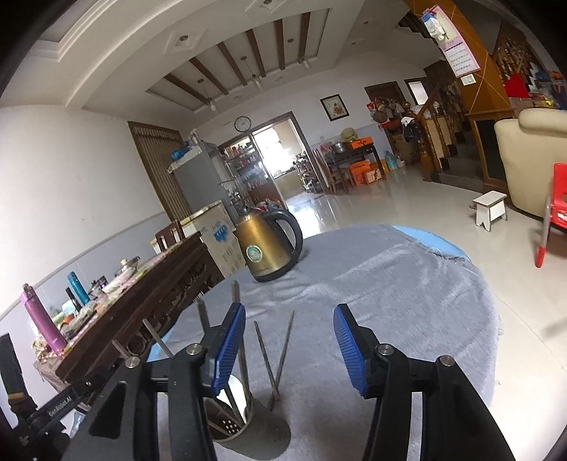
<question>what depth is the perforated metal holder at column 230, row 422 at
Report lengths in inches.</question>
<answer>Around 7.7 inches.</answer>
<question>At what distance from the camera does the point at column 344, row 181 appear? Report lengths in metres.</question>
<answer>About 4.075 metres.</answer>
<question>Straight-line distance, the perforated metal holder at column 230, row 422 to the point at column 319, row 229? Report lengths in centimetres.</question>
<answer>approx 263.4 centimetres</answer>
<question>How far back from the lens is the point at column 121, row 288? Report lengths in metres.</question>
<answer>Looks like 0.627 metres.</answer>
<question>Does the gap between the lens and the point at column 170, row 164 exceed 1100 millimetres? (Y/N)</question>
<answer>Y</answer>
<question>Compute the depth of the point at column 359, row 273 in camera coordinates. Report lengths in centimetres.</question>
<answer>The depth is 48.1 centimetres.</answer>
